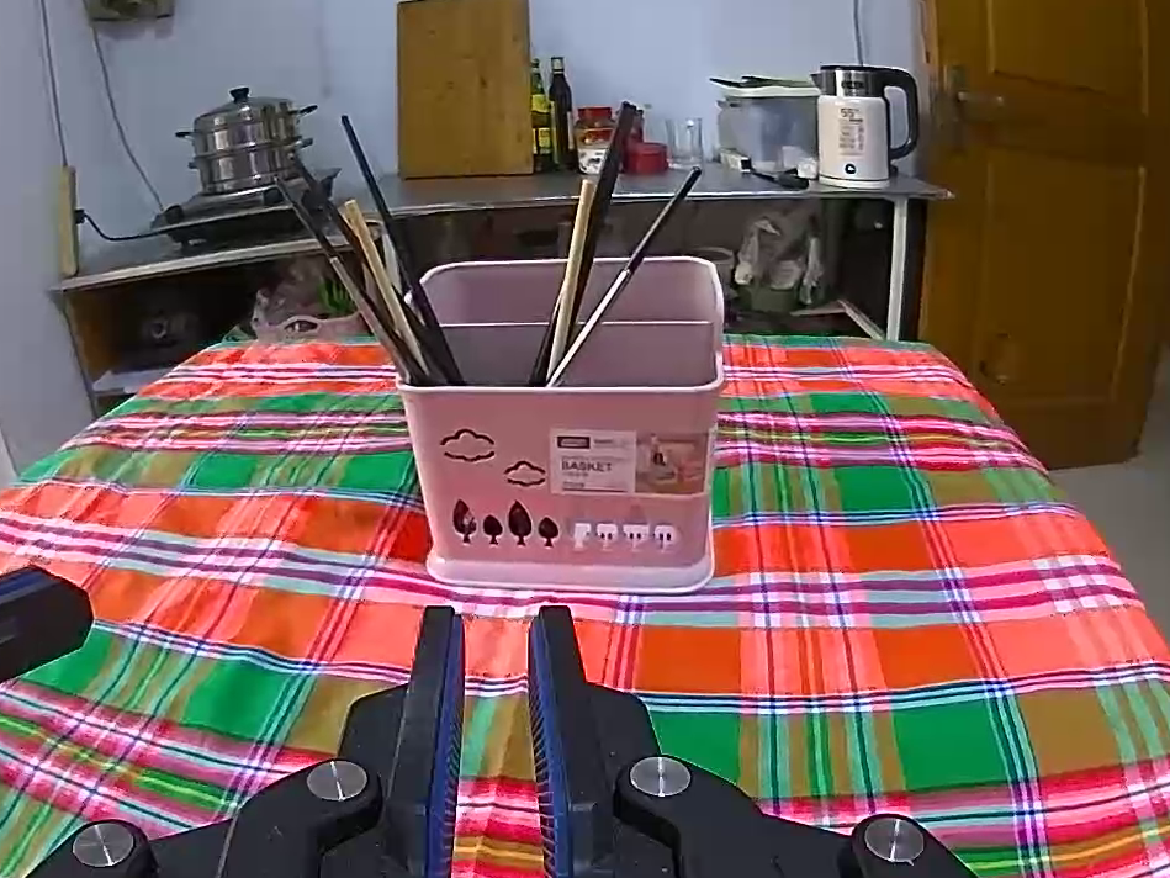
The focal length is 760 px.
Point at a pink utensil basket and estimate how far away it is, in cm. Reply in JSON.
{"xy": [580, 484], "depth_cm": 34.8}
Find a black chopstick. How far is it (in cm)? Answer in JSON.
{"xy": [422, 305], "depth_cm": 36.5}
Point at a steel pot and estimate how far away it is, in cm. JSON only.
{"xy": [244, 144], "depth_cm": 144.5}
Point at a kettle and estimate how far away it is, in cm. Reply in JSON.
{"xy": [853, 122], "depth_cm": 121.0}
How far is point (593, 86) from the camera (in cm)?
164.3
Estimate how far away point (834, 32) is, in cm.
151.3
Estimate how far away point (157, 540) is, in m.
0.439
